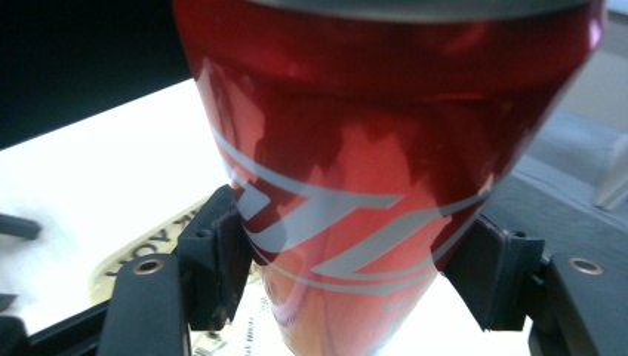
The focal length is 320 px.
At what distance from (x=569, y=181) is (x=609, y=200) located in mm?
164

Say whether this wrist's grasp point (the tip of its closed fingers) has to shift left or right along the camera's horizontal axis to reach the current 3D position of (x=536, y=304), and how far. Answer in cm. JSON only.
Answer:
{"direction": "right", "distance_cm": 3.8}

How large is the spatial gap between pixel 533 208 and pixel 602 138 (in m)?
0.805

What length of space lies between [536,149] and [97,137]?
72.28 inches

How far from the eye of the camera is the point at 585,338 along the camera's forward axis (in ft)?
0.160

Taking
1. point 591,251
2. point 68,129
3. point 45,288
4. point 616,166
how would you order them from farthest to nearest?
point 616,166 > point 591,251 > point 68,129 > point 45,288

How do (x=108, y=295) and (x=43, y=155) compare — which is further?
(x=43, y=155)

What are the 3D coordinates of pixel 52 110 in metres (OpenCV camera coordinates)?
(-0.502, -0.129, 0.614)

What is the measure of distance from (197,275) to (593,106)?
160.5 cm

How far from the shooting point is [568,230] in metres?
1.265

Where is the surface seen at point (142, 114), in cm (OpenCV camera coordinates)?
(-28.1, -10.4, 52.8)

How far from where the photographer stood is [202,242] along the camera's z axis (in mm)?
70

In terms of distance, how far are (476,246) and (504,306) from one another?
14mm

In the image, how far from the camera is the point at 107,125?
1.647 ft

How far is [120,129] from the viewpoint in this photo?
0.497 m

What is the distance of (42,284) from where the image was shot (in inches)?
12.85

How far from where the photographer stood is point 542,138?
1.675 meters

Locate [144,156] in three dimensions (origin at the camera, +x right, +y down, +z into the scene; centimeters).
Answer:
(-24.4, -3.1, 46.2)

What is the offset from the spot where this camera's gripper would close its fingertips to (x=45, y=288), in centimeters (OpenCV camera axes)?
(-28.0, 10.5, 21.1)

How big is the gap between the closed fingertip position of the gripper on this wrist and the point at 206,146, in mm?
416

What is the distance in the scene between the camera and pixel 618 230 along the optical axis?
1278mm

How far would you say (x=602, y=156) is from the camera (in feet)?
5.270

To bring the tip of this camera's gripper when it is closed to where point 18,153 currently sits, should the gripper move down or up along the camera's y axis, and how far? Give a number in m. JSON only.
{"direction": "up", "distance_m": 0.041}

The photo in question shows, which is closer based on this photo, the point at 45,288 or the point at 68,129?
the point at 45,288

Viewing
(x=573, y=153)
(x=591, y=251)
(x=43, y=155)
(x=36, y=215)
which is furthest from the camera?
(x=573, y=153)

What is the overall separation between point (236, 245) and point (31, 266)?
386 mm

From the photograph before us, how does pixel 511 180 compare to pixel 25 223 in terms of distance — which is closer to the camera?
pixel 25 223
